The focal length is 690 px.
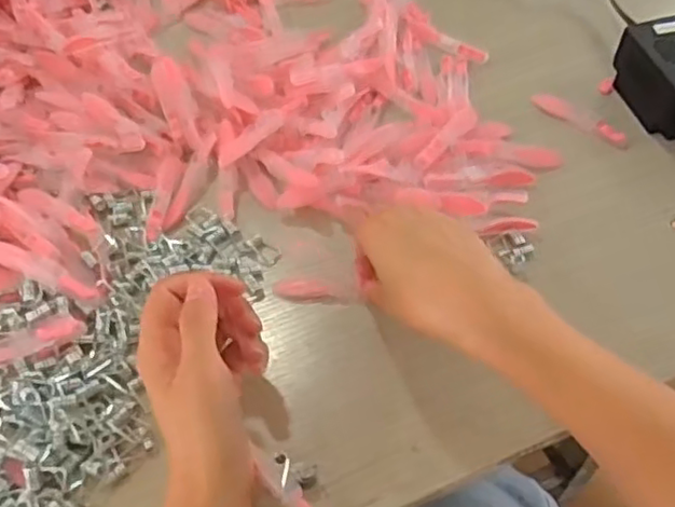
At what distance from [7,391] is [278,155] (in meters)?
0.227

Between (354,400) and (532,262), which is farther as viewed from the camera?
(532,262)

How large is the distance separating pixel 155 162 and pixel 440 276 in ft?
0.839

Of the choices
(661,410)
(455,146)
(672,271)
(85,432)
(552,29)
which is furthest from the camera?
(552,29)

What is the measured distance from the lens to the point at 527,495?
43.0 centimetres

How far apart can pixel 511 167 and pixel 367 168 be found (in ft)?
0.330

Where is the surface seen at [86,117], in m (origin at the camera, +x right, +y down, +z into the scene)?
(-0.184, -0.100, 0.523)

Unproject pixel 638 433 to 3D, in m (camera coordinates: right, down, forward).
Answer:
(0.139, 0.083, 0.312)

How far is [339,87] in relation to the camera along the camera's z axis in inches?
20.14

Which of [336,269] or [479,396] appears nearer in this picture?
[479,396]

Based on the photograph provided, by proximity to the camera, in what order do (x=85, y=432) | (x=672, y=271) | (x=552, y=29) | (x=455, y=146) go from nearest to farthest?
1. (x=85, y=432)
2. (x=672, y=271)
3. (x=455, y=146)
4. (x=552, y=29)

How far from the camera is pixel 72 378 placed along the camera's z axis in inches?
15.61

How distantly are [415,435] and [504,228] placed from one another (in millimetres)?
152

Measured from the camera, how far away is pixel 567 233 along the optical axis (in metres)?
0.452

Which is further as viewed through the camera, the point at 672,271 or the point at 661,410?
the point at 672,271

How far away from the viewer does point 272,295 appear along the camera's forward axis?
1.439 ft

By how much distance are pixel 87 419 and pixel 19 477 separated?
0.042 m

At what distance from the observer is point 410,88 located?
53.4cm

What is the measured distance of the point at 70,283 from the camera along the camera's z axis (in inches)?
16.83

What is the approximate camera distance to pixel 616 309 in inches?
16.50

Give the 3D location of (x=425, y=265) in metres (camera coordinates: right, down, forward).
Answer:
(0.045, 0.006, 0.345)

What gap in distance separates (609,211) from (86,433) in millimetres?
353

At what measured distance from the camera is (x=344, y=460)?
0.373m
